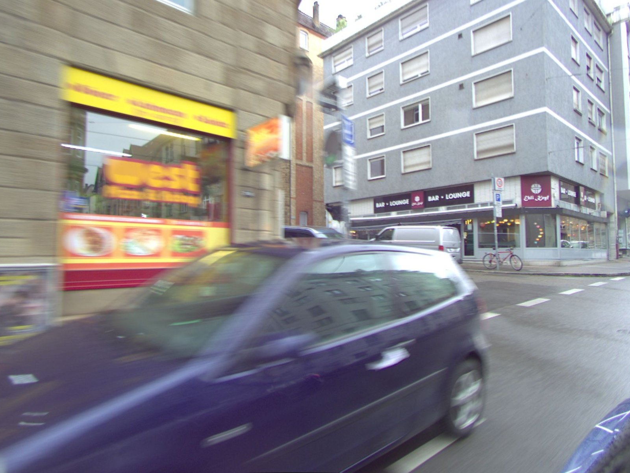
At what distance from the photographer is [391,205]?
2548 cm

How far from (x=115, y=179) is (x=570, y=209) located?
20.7m

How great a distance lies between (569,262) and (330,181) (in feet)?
51.2

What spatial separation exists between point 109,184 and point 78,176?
1.83 feet

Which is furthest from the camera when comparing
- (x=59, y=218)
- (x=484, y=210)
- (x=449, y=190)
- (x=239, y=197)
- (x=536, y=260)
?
(x=449, y=190)

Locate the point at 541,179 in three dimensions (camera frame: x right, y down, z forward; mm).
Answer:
(11054, -2668, 19782)

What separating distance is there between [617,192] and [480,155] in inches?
518

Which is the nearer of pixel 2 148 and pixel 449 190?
pixel 2 148

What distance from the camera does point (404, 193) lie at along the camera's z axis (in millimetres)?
24789

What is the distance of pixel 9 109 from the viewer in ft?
15.7

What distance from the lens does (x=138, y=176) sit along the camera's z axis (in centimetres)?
612

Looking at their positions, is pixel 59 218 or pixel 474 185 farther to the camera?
pixel 474 185

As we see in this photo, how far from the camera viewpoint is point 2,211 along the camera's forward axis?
15.3 feet

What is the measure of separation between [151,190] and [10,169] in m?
1.92

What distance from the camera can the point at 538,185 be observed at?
19.8 metres

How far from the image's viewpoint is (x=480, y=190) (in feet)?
70.0

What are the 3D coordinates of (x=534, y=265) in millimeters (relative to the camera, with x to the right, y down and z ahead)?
(10133, 1277, 18675)

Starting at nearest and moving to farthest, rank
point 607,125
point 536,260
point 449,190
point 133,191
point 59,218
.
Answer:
point 59,218 < point 133,191 < point 536,260 < point 449,190 < point 607,125

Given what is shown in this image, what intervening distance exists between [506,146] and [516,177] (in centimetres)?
166

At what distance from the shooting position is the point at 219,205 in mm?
7425

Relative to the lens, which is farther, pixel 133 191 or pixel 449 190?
pixel 449 190

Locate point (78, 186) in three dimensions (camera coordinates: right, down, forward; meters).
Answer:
(-3.64, -0.74, 5.82)

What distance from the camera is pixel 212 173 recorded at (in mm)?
7378
